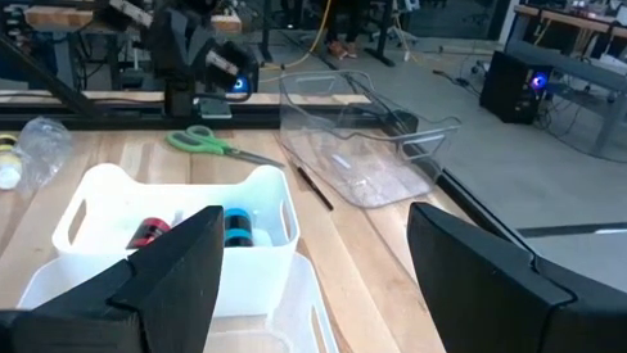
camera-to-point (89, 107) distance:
0.64 m.
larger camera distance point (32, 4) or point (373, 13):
Point (373, 13).
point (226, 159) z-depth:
0.62 m.
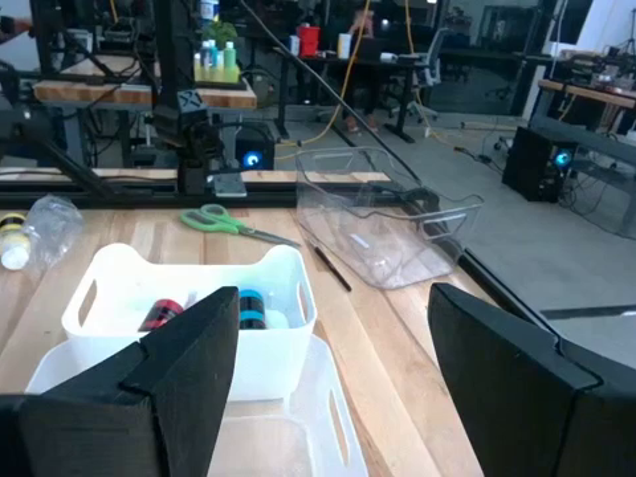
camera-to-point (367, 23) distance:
4.17 m.
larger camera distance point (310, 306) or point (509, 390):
Point (310, 306).
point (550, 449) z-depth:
0.07 m.
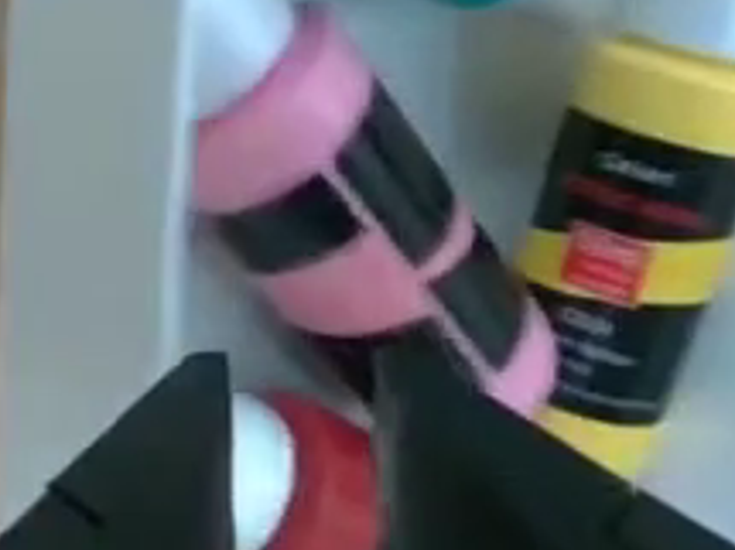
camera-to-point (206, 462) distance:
0.08 m.
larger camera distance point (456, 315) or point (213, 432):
Point (456, 315).
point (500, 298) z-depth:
0.18 m.
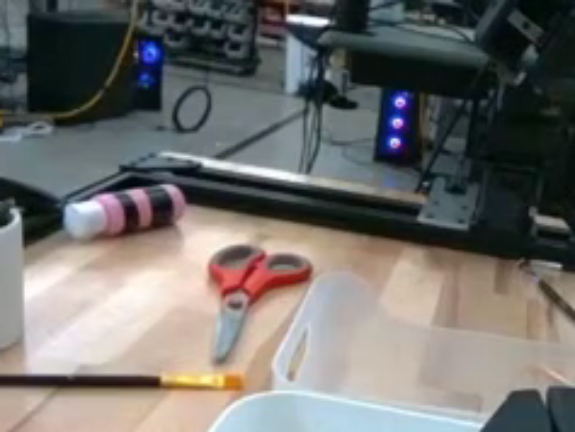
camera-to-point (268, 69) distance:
4.82 m.
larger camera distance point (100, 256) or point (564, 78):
Point (100, 256).
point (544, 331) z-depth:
0.58 m.
